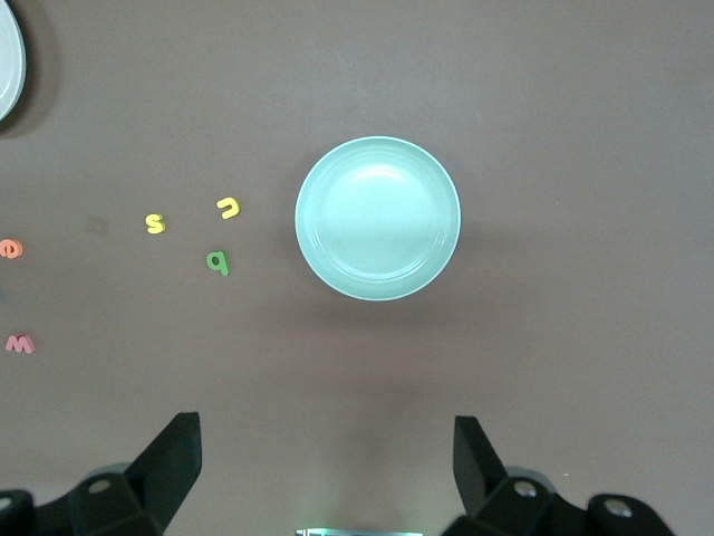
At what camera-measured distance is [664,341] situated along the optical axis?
0.56m

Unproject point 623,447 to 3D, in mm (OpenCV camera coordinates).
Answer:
(373, 251, 606)

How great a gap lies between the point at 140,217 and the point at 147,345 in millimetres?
179

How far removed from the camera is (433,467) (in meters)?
0.63

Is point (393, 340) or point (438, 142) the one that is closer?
point (438, 142)

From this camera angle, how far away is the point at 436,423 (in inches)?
23.97

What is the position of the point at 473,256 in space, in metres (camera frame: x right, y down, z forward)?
(0.144, -0.017, 0.548)

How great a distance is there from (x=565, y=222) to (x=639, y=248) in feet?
0.33

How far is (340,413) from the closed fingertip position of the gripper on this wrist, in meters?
0.47

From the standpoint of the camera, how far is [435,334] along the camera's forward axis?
576 millimetres

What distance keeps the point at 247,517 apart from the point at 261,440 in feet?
0.47

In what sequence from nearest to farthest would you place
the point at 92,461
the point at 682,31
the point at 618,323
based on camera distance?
the point at 682,31 → the point at 618,323 → the point at 92,461

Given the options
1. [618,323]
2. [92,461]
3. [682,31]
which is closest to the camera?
[682,31]

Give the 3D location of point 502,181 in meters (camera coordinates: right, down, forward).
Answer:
(0.174, -0.107, 0.524)

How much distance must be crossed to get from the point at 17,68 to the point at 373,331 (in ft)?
1.75

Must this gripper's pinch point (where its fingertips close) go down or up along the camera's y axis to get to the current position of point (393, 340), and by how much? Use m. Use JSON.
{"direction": "down", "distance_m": 0.035}

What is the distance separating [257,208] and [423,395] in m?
0.34

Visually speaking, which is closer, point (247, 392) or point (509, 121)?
point (509, 121)

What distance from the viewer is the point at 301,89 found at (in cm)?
50.8

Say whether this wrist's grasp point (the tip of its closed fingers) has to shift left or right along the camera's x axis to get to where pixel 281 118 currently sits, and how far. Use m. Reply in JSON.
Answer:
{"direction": "left", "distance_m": 0.083}

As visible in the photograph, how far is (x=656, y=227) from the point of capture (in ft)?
1.74

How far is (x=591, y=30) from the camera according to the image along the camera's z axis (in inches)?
18.90

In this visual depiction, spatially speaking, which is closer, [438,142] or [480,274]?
[438,142]

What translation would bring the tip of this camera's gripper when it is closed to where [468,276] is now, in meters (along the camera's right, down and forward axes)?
(0.150, -0.051, 0.391)

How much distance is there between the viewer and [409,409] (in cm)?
60.4

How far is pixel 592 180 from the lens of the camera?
52.0cm

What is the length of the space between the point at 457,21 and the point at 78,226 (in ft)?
1.75
